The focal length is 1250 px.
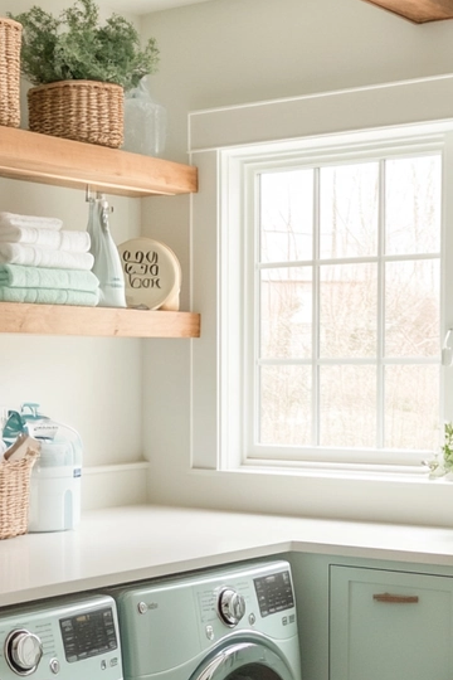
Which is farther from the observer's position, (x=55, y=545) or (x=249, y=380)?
(x=249, y=380)

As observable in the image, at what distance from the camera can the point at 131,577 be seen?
8.43ft

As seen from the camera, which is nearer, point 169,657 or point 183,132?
point 169,657

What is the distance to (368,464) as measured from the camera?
145 inches

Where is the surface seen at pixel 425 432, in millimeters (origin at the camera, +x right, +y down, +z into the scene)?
(572, 267, 3605)

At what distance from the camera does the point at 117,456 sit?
13.0ft

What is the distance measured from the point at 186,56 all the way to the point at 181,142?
26cm

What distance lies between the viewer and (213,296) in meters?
3.90

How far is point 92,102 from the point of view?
3.35m

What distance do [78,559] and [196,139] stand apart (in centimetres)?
165

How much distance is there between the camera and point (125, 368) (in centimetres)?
399

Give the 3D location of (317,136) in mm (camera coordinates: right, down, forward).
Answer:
(261, -581, 3677)

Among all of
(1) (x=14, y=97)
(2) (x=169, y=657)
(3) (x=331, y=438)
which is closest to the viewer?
(2) (x=169, y=657)

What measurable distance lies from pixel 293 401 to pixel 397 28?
1.12 m

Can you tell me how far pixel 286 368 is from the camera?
3902mm

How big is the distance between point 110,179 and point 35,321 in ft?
1.80

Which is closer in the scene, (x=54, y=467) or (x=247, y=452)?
(x=54, y=467)

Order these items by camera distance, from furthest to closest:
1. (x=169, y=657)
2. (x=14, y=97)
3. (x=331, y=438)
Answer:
(x=331, y=438) → (x=14, y=97) → (x=169, y=657)

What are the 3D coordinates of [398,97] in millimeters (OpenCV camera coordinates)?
(471, -663, 3538)

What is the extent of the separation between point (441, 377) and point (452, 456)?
0.46 metres

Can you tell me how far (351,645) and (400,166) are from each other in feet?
4.64

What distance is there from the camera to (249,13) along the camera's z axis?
12.5ft

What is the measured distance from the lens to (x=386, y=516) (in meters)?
3.51
